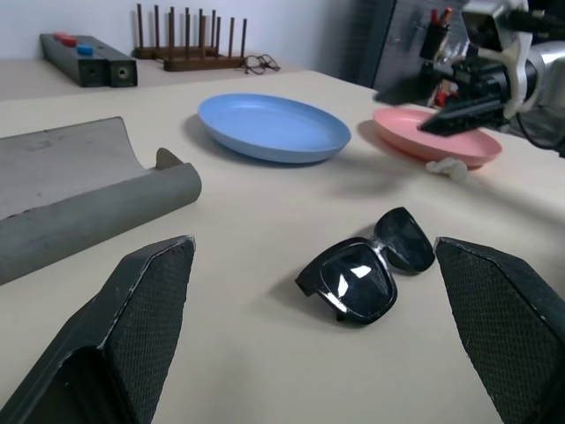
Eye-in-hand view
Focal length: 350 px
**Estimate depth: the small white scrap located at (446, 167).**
0.42 m

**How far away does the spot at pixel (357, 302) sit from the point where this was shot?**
0.21 m

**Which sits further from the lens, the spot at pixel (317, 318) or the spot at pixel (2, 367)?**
the spot at pixel (317, 318)

